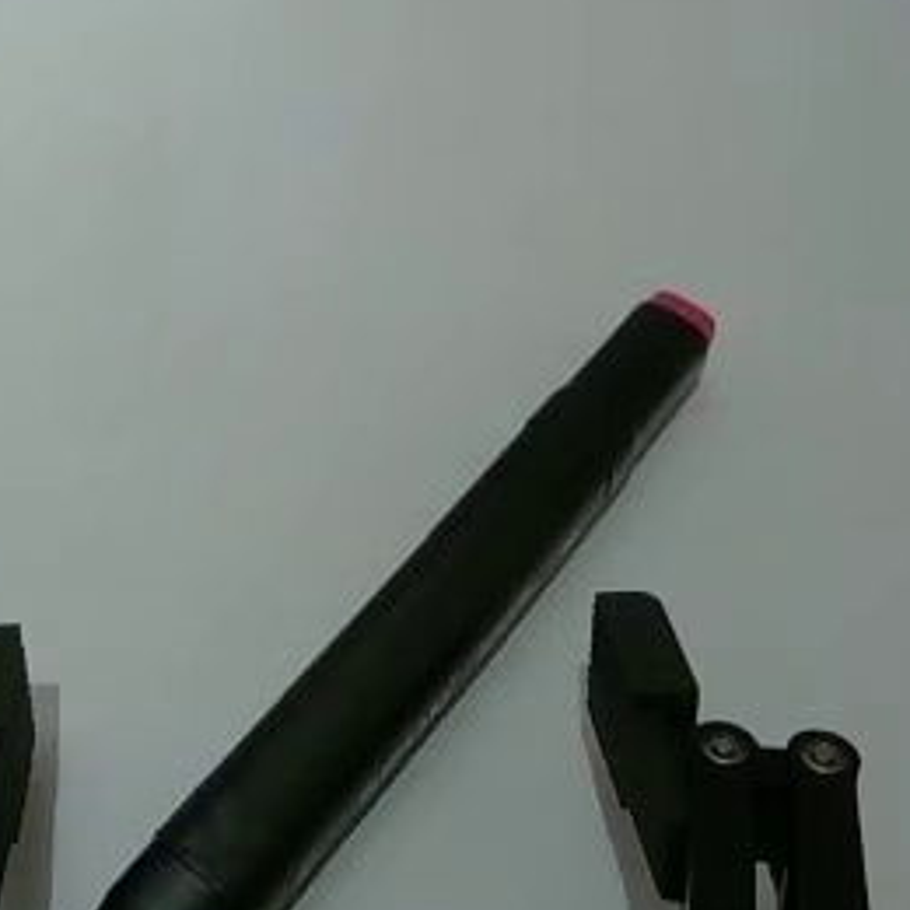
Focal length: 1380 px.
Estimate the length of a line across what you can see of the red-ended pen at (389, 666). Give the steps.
Actual size ≈ 1.7 cm
Edge pixels: (345, 630), (442, 710)
Apparent size = √((442 − 345)² + (710 − 630)²) = 126 px
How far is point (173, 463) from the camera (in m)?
0.225
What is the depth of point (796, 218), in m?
0.264
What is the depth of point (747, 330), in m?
0.245
